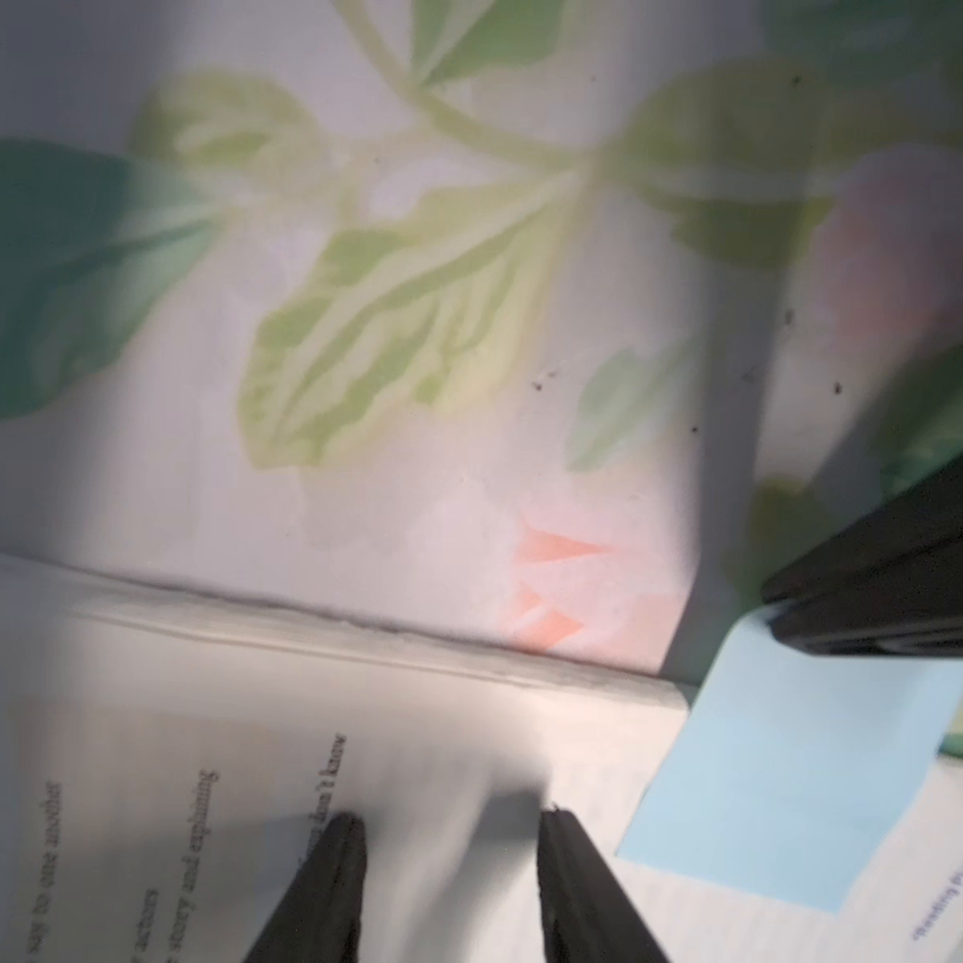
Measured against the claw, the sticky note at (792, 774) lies right.
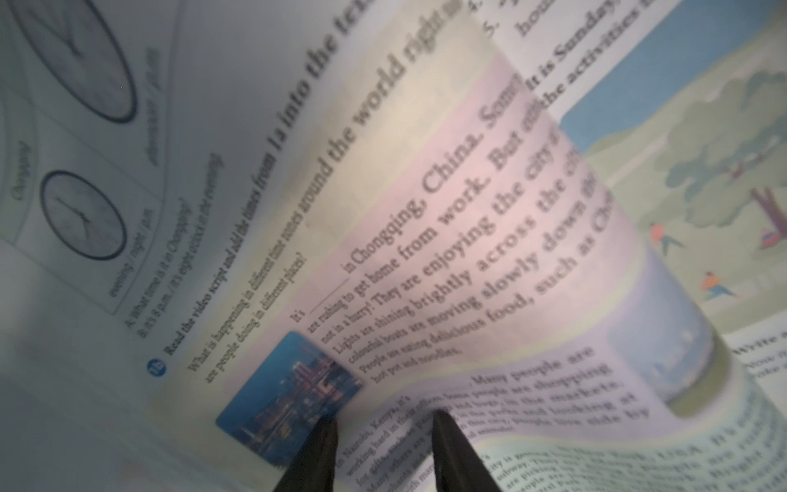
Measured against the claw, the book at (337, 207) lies left.
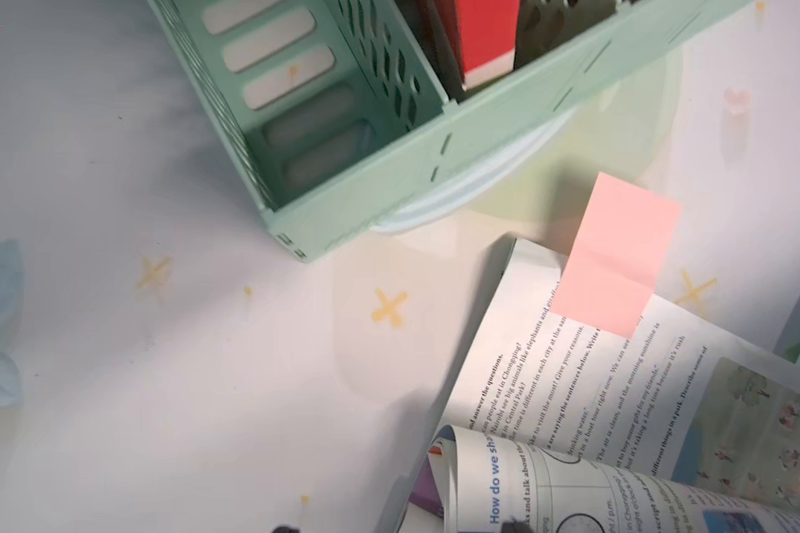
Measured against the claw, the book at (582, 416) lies right.
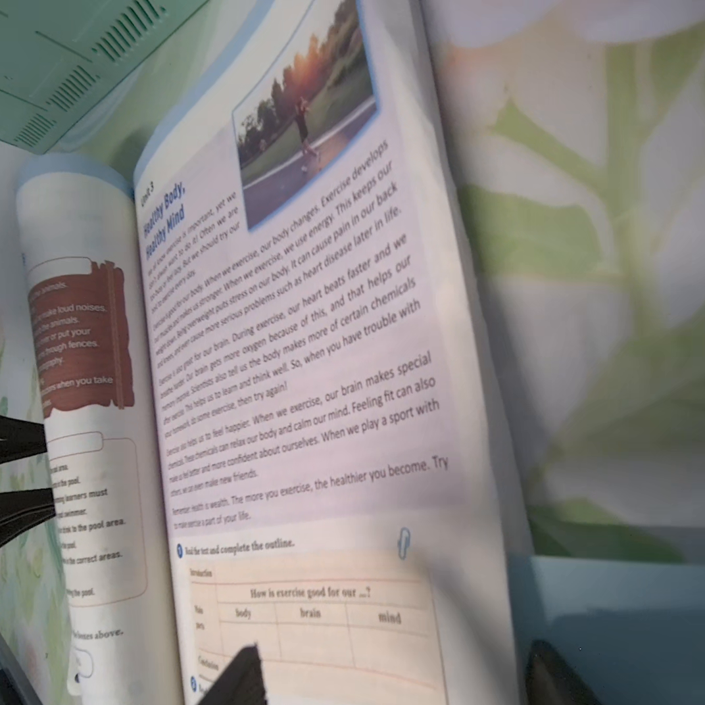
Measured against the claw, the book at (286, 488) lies left.
